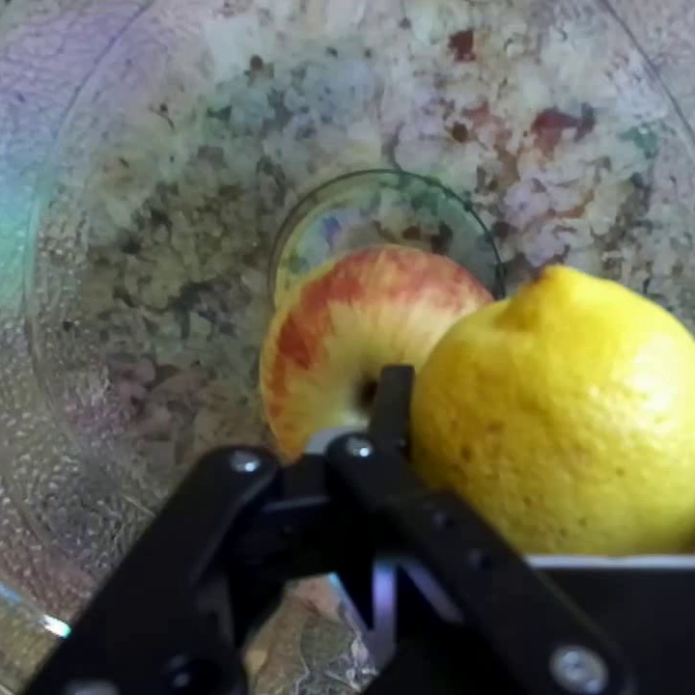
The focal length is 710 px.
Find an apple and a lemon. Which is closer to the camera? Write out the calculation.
Apple: at (363, 319), depth ~ 20.0 cm
Lemon: at (573, 430), depth ~ 11.5 cm
Comparison: 11.5 < 20.0
Closer: lemon
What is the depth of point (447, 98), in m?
0.24
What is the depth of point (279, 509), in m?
0.11
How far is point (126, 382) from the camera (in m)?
0.29
